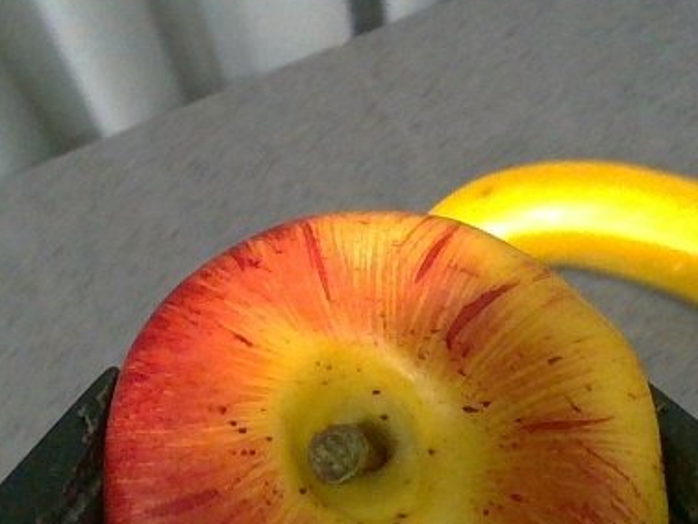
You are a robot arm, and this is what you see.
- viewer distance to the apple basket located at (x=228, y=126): Not in frame.
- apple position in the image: (x=387, y=445)
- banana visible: 1.
